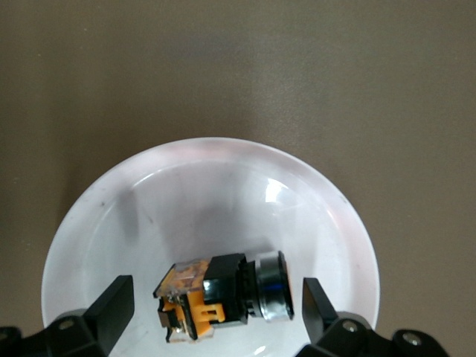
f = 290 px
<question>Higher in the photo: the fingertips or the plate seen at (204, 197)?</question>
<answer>The plate seen at (204, 197).</answer>
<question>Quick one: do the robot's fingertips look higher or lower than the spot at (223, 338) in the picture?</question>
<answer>Higher.</answer>
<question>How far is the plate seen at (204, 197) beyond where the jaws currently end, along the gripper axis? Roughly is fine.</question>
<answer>7 mm.</answer>
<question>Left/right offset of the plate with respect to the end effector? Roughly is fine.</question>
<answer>Left: 10 mm.</answer>
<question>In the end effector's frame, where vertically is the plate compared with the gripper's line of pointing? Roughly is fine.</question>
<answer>Up: 49 mm.</answer>
